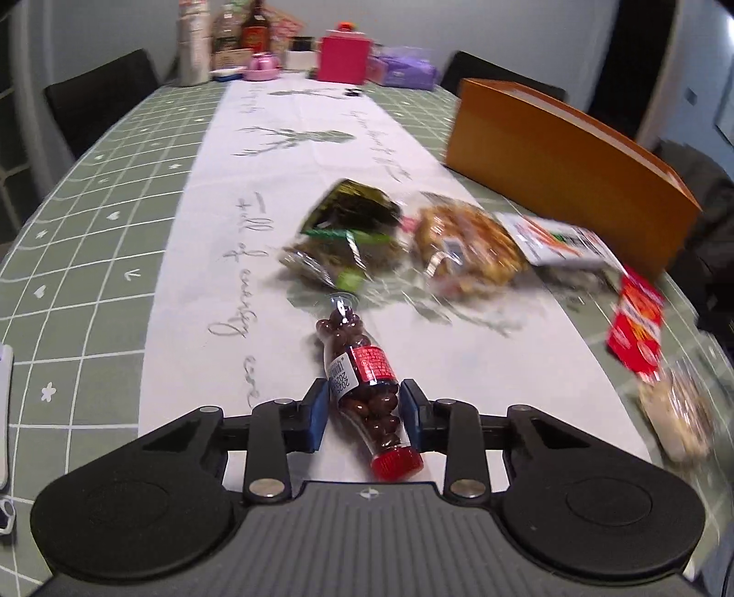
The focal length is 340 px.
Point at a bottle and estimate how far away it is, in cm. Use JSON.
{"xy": [363, 382], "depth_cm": 13.9}
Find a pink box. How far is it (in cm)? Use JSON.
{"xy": [345, 54], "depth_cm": 62.7}
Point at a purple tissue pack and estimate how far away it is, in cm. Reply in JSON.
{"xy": [398, 67], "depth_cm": 66.9}
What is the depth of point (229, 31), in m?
0.677
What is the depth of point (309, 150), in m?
0.367
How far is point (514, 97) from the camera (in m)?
0.282
